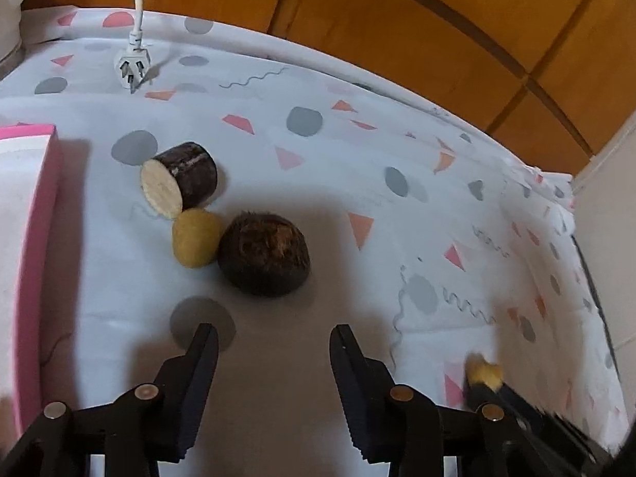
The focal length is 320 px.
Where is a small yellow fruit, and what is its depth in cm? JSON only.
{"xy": [196, 238], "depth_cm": 14.4}
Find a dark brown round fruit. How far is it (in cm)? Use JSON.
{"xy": [264, 253], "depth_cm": 15.0}
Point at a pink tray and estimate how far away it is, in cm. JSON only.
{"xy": [36, 239], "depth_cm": 11.4}
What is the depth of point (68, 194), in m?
0.153
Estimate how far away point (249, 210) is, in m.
0.193
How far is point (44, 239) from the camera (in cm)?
12.5
